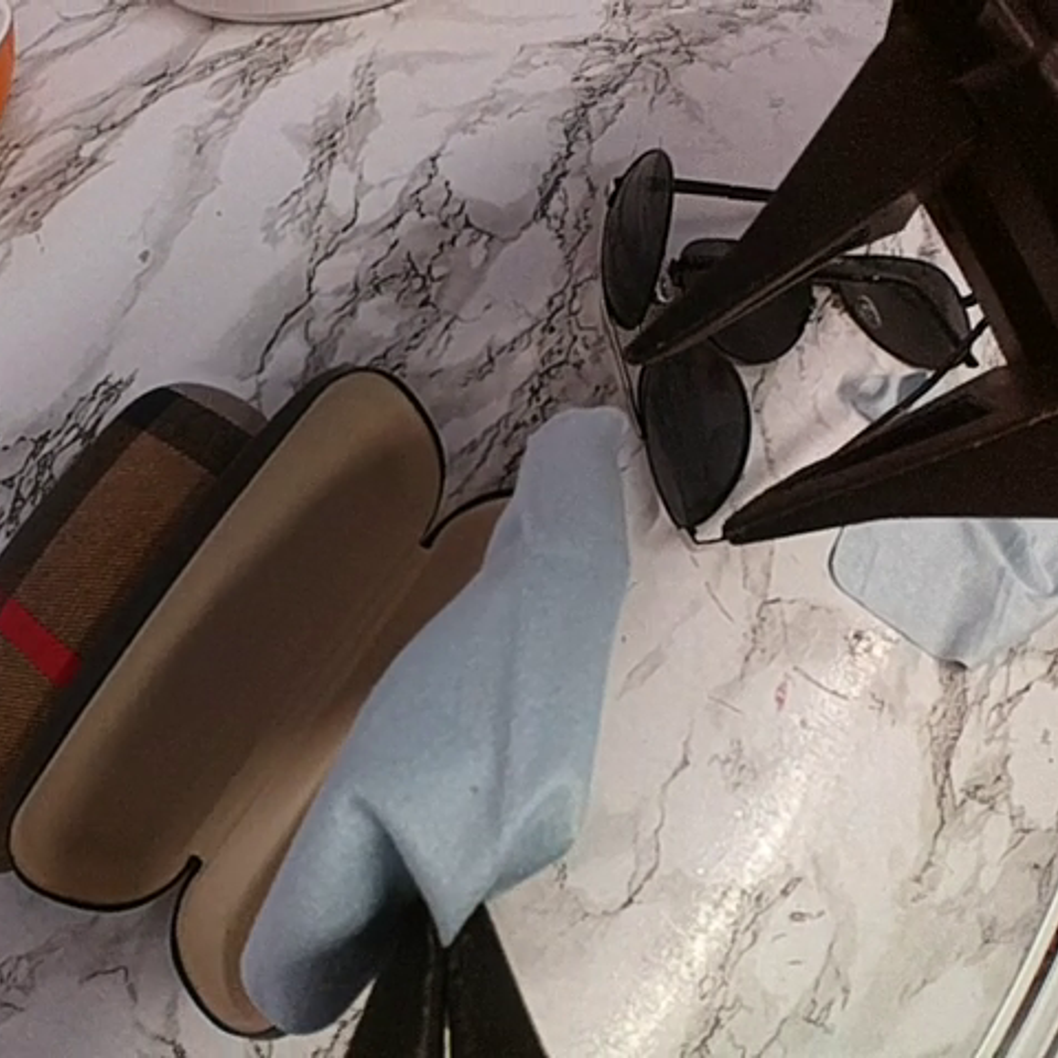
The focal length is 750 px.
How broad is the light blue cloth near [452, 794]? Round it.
around 3 cm
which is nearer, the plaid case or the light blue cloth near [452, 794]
the light blue cloth
